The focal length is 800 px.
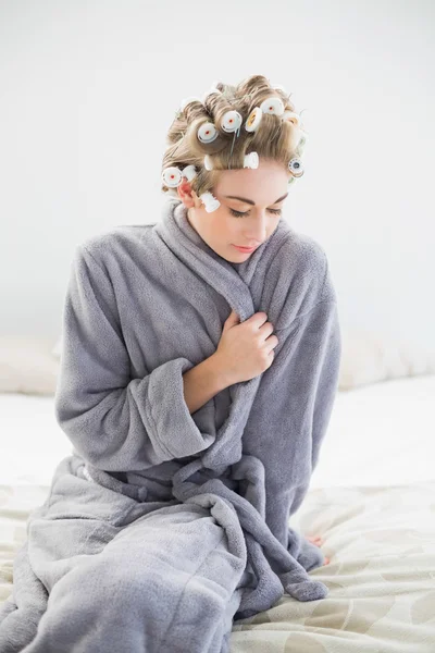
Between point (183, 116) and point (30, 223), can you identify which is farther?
point (30, 223)

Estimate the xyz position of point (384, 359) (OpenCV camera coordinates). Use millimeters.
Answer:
(602, 120, 2867)

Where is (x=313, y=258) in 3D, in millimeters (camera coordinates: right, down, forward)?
(182, -129, 1505)

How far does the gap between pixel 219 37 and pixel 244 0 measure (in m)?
0.16

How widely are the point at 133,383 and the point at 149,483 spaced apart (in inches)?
8.0

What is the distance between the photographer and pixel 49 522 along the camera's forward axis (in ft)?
4.89

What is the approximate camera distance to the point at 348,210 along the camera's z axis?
9.97 ft

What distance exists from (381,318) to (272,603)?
1.88 metres

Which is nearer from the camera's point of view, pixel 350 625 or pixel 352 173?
pixel 350 625

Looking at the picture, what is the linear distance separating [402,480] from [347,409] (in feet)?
1.79

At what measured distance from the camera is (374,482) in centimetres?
203

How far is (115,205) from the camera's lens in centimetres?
293

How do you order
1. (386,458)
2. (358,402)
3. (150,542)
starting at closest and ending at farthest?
(150,542) → (386,458) → (358,402)

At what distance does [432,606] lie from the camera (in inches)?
55.1

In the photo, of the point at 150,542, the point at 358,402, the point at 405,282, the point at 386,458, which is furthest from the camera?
the point at 405,282

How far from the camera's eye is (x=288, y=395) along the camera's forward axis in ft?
5.08

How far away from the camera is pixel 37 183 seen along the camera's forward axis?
2902 millimetres

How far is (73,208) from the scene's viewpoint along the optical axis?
115 inches

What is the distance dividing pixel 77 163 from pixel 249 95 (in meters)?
1.63

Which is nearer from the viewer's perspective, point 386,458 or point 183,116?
point 183,116

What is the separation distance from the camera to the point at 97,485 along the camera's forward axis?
1537mm

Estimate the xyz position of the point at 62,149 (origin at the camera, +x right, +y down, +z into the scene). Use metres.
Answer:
(-0.56, -0.64, 2.88)

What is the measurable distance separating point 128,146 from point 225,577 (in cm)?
193
